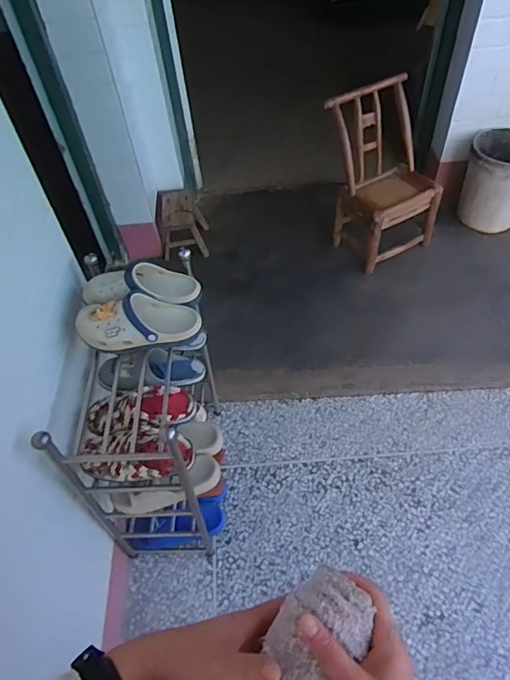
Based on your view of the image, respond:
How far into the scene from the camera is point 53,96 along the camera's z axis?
156.6 cm

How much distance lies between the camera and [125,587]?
1.404 metres

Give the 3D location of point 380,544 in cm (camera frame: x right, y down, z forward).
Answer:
(38.3, 62.4, 143.5)

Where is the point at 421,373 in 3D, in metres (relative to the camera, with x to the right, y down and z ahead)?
(0.656, 0.130, 1.857)

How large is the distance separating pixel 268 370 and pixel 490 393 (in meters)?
0.843

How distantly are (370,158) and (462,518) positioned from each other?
1.537 m

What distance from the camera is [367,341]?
198.8 centimetres

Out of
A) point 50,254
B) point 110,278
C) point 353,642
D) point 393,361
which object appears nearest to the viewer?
point 353,642

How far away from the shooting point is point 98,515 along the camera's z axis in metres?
1.192

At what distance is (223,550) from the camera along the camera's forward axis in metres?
1.445

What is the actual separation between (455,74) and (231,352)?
1.621m

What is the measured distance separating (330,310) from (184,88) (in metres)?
1.250

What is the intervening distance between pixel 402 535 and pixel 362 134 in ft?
5.258

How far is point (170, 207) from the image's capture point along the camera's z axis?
2303 millimetres

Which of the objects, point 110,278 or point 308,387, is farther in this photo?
point 308,387

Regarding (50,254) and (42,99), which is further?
(42,99)

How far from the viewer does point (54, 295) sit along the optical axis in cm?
106.3

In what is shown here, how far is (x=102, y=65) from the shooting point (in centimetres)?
162.6

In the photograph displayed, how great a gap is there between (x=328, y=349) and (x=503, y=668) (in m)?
1.154

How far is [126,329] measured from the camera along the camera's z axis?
103.0cm

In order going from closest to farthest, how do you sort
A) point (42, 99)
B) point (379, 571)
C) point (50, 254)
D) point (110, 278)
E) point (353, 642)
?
point (353, 642) < point (50, 254) < point (110, 278) < point (379, 571) < point (42, 99)

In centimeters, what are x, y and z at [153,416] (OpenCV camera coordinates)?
(-22.8, 17.2, 106.3)

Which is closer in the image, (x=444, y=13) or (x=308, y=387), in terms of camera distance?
(x=308, y=387)
